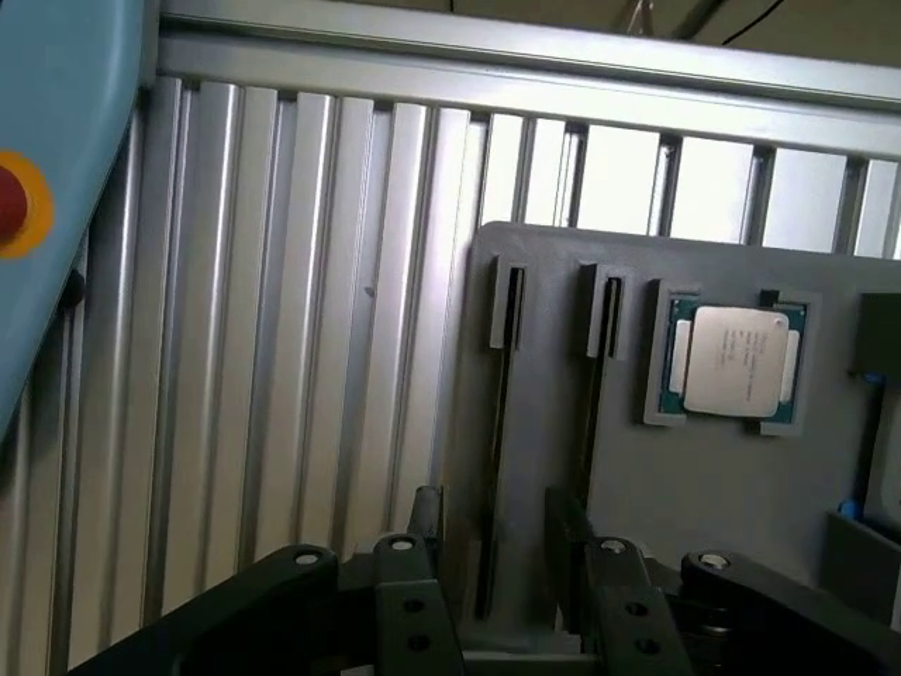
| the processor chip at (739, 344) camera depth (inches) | 8 |
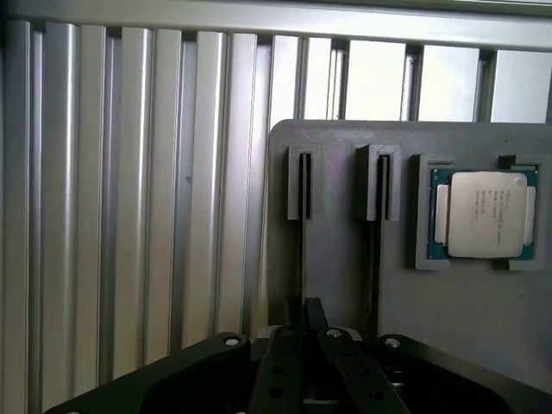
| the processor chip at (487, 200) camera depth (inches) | 6 |
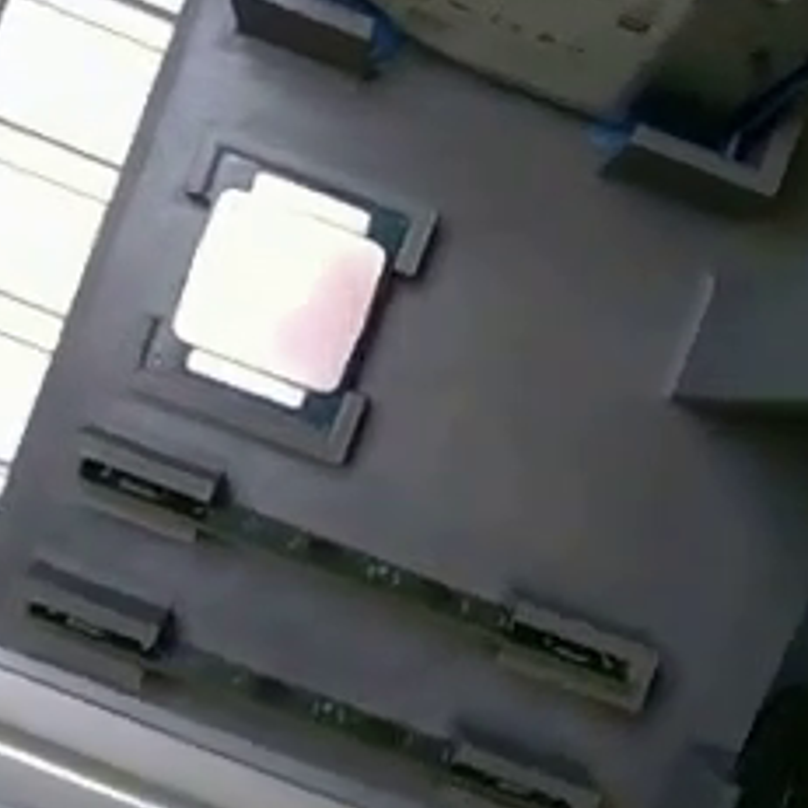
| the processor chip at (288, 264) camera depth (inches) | 13 |
